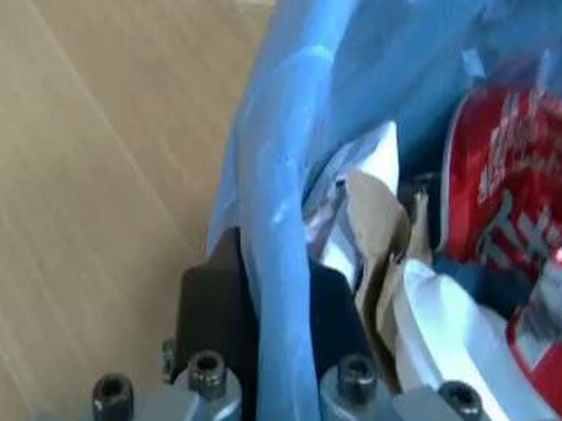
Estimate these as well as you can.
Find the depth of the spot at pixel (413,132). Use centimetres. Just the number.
20.4
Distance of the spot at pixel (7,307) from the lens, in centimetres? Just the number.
31.8
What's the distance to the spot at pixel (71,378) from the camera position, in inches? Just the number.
12.2
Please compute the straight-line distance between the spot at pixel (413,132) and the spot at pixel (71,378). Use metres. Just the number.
0.253
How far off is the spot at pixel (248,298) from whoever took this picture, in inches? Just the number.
4.4
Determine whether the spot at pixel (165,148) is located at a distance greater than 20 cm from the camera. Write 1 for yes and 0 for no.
1
